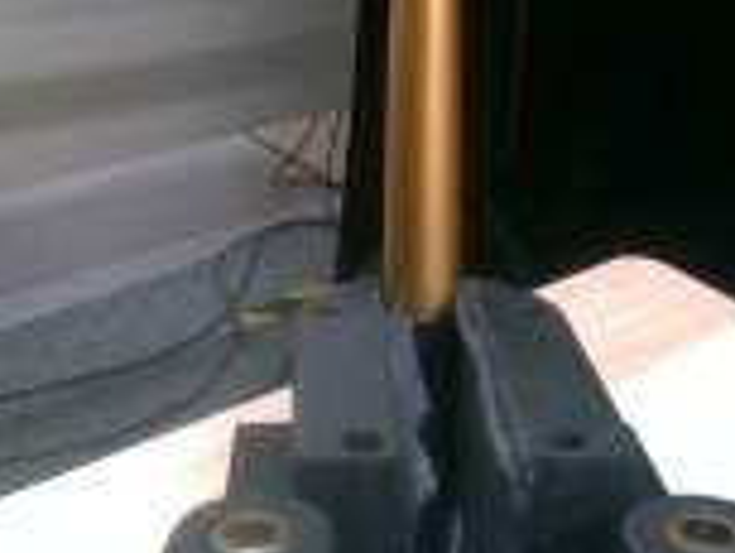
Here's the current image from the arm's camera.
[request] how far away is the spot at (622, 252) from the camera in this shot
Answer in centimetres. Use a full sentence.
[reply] The spot at (622, 252) lies at roughly 156.5 centimetres from the camera.
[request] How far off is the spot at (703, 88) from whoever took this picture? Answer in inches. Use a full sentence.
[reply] The estimated depth of the spot at (703, 88) from the camera is 55.0 inches.
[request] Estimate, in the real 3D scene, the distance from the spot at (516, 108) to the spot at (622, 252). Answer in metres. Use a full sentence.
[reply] Measured point to point, the spot at (516, 108) and the spot at (622, 252) are 0.272 metres apart.
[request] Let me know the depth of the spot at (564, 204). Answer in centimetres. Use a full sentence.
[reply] The z-distance from the camera to the spot at (564, 204) is 159.5 centimetres.
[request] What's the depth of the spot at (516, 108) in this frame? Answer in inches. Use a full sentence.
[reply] Along the camera's viewing axis, the spot at (516, 108) is 58.8 inches out.
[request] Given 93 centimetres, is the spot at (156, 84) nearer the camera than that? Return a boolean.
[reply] false
